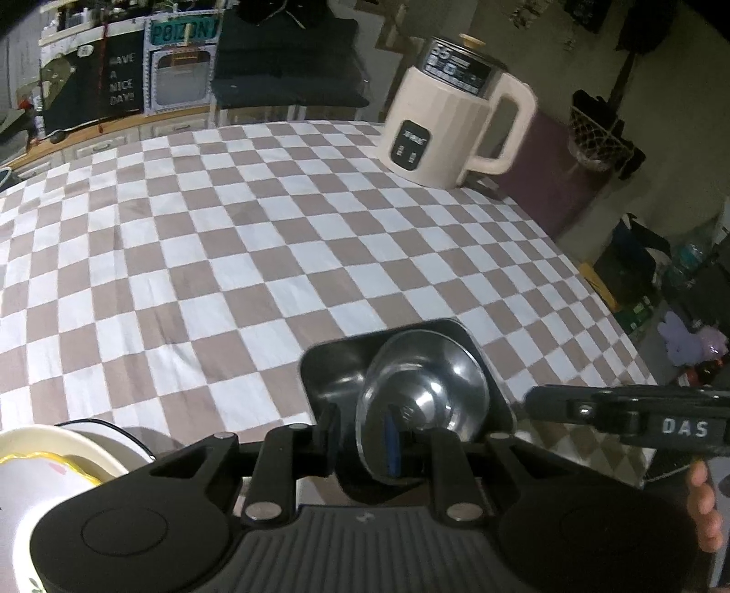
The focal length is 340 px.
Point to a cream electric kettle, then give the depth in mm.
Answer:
[451, 132], 379 mm

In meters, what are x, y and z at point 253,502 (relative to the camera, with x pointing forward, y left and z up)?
(0.061, 0.023, -0.035)

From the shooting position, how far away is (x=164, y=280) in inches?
9.98

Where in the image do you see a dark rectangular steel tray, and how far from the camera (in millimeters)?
(333, 369), 207 millimeters

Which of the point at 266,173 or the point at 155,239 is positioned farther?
the point at 266,173

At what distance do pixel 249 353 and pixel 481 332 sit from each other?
0.214 meters

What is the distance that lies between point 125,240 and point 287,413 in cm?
23.3

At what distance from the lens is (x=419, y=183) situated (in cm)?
44.3

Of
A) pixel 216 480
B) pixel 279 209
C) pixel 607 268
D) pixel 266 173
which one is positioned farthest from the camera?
pixel 607 268

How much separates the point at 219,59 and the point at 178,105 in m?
0.337

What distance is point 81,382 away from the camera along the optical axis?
0.186 m

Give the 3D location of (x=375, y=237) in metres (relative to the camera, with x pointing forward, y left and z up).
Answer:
(0.352, -0.012, 0.101)

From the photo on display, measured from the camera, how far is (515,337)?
0.331 meters

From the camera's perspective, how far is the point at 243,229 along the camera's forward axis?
1.014ft

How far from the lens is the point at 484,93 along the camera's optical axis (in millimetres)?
335

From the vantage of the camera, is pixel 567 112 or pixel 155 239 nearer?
pixel 155 239

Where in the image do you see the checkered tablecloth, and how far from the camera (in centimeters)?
[228,256], 28.7 centimeters

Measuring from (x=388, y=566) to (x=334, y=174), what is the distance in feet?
1.414

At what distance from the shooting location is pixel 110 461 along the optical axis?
122 millimetres

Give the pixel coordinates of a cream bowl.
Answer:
(50, 460)

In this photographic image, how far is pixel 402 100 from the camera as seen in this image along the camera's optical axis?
0.381 meters

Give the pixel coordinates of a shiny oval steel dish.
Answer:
[424, 401]
